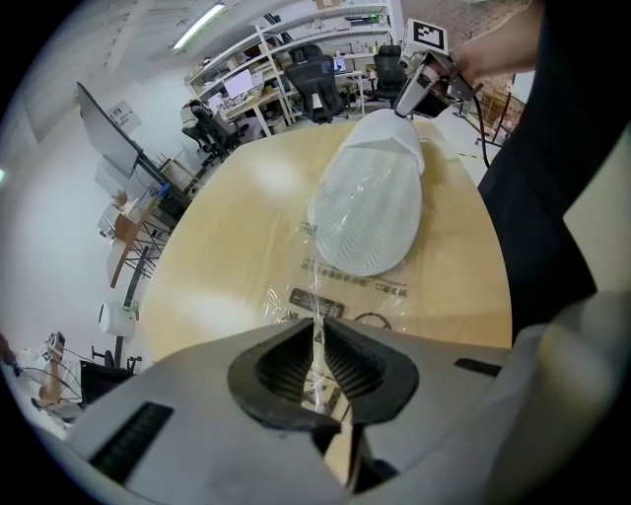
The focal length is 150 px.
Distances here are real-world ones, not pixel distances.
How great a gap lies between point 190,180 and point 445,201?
3.565 m

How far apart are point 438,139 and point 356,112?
2914 mm

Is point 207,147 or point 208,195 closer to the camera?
point 208,195

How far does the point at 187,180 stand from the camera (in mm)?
2189

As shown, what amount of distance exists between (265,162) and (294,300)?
314 mm

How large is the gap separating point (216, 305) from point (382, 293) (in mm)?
198

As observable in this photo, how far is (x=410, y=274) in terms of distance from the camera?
12.4cm

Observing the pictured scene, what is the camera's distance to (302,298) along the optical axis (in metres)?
0.149

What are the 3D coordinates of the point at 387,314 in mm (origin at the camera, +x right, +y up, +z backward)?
(68, -64, -128)

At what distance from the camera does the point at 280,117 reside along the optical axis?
88.37 inches

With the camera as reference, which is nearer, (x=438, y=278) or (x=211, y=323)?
(x=438, y=278)

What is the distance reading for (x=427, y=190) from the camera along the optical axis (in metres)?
0.162

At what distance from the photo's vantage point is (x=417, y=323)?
104 millimetres

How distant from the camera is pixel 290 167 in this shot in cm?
26.8

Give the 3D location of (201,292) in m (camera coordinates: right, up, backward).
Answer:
(-0.169, -0.067, -0.182)

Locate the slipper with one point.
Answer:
(371, 202)

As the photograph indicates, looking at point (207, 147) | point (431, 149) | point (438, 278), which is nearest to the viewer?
point (438, 278)

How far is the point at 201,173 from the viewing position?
8.036ft
